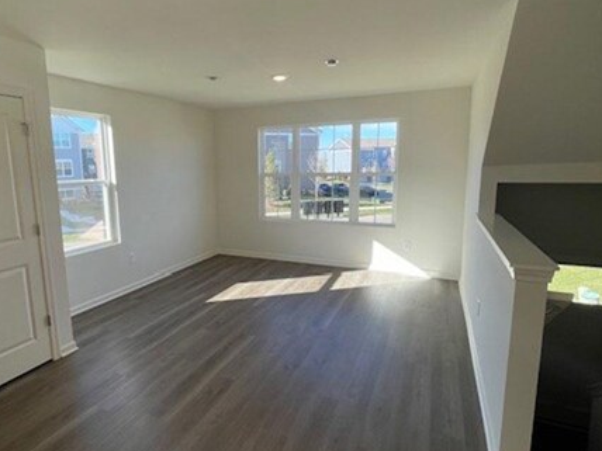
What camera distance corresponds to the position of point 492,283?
2.52 m

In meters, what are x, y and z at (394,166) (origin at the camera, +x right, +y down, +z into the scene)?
(1.20, -0.78, 5.07)

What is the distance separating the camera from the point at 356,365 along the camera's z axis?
2921mm

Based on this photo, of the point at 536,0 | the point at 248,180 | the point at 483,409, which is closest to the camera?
the point at 536,0

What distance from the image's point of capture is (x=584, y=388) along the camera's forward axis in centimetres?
433

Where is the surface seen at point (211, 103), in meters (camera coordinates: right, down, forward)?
(-1.27, -1.73, 5.13)

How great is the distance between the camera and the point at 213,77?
3582 mm

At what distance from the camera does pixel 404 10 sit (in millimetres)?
2170

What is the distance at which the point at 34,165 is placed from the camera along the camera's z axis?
8.30ft

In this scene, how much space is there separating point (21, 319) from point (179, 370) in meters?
1.21

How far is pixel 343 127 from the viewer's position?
206 inches

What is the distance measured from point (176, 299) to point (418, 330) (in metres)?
2.52

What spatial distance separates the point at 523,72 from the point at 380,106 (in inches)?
104

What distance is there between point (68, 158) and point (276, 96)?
2.59m

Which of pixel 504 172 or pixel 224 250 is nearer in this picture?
pixel 504 172

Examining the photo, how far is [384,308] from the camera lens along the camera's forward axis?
159 inches

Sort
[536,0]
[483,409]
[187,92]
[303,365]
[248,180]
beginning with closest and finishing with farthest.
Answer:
[536,0], [483,409], [303,365], [187,92], [248,180]

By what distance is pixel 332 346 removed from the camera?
3.21 meters

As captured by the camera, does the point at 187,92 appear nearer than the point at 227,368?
No

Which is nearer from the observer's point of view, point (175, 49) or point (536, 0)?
point (536, 0)

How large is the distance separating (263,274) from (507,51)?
3713 millimetres

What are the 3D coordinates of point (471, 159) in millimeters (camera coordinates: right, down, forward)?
(1785, -706, 4178)

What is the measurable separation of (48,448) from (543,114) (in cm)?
365
